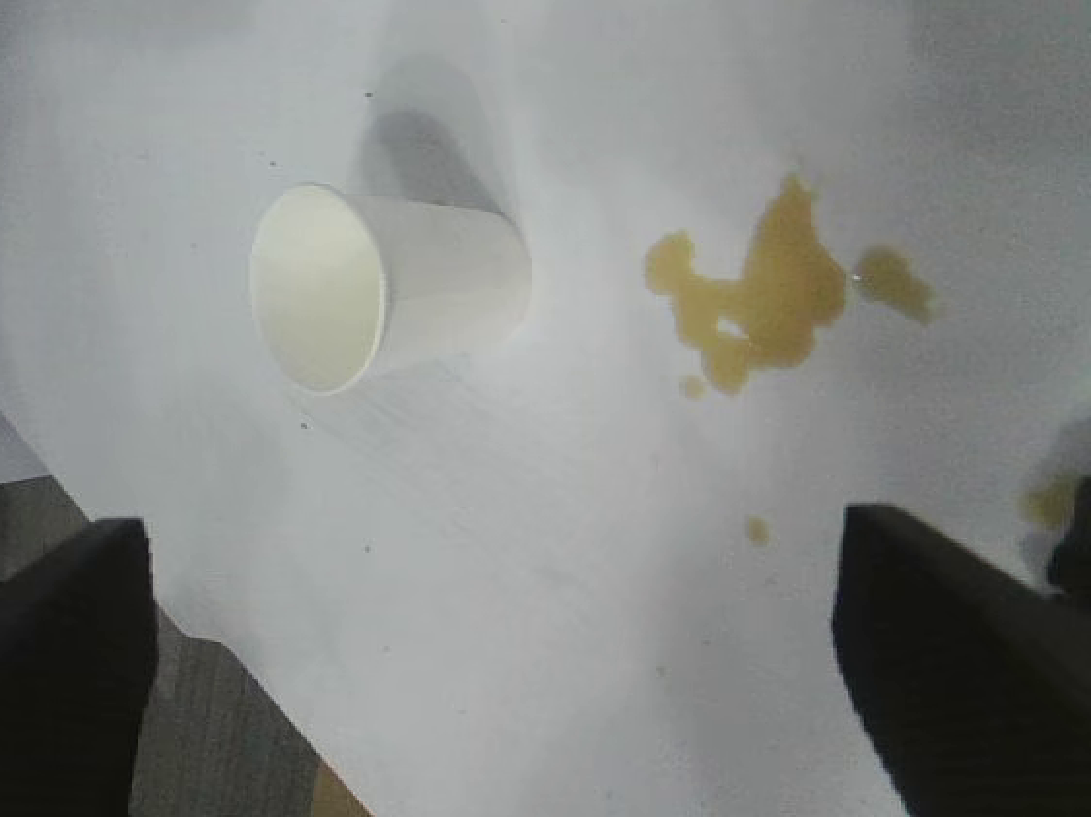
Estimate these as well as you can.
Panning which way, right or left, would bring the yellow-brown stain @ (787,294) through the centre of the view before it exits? right
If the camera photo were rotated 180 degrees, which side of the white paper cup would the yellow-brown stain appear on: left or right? left
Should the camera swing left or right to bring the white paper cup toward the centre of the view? left
